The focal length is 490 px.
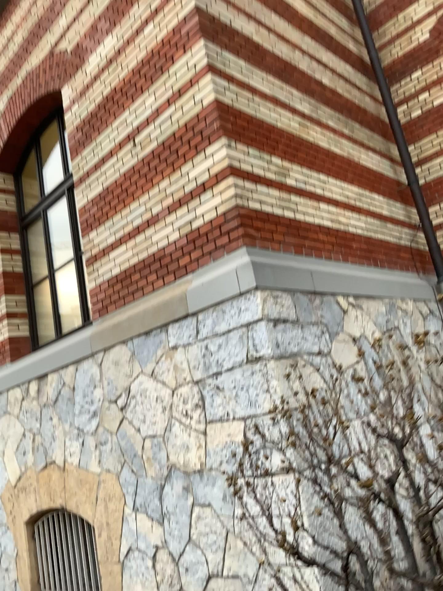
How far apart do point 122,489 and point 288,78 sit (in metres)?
3.60

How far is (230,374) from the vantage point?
3.00 m

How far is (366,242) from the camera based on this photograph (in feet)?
14.1

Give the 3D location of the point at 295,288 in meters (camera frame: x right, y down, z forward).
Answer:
(0.48, 0.00, 3.17)

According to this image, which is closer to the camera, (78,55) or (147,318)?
(147,318)

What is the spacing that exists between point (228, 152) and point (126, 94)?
4.26 ft

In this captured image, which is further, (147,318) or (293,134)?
(293,134)

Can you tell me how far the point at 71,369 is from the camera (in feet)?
14.2

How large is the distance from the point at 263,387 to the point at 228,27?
279 centimetres

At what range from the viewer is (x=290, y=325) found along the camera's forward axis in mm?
2975

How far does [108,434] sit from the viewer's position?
12.6ft

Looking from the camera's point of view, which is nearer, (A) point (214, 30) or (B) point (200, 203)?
(B) point (200, 203)

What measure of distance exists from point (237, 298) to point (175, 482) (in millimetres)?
1335

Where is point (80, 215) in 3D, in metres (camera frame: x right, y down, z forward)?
(-1.30, -0.69, 4.58)

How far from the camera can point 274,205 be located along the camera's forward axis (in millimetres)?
3492

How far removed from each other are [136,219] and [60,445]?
215cm

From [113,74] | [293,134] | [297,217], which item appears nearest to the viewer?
[297,217]

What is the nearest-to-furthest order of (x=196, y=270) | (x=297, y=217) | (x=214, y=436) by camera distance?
(x=214, y=436) → (x=196, y=270) → (x=297, y=217)

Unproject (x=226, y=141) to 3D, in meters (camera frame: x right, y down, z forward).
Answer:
(0.04, -1.01, 3.36)

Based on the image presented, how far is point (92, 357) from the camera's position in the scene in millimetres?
4082

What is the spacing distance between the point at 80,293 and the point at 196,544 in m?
2.41

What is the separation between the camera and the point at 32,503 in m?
4.63

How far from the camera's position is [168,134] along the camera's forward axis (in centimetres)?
364
